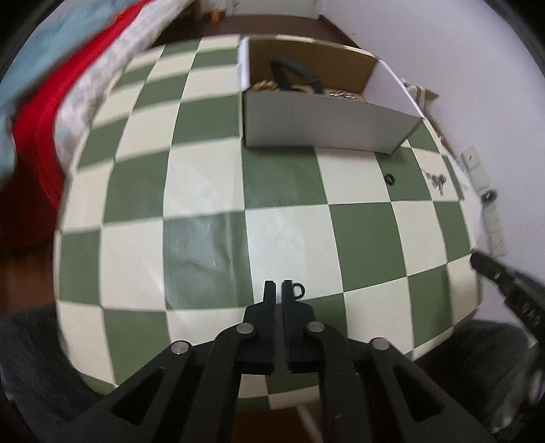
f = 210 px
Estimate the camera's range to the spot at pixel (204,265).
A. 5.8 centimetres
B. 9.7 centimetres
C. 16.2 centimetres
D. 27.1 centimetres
C. 16.2 centimetres
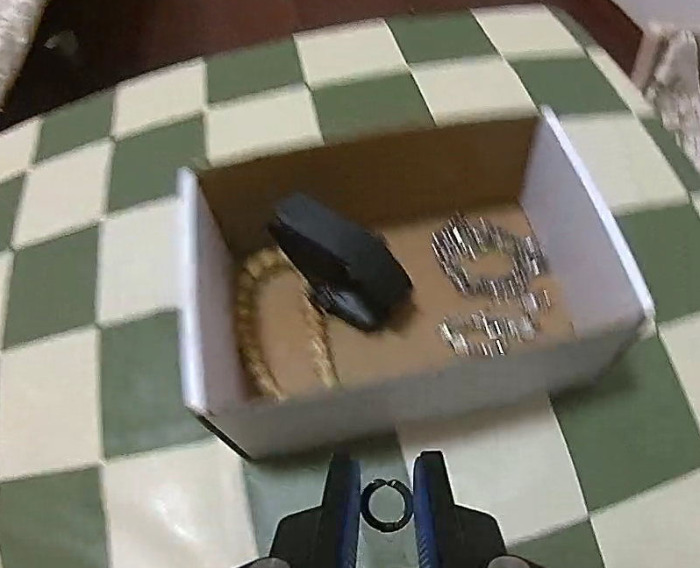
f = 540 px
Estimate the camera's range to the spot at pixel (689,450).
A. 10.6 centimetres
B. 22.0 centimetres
B. 22.0 centimetres
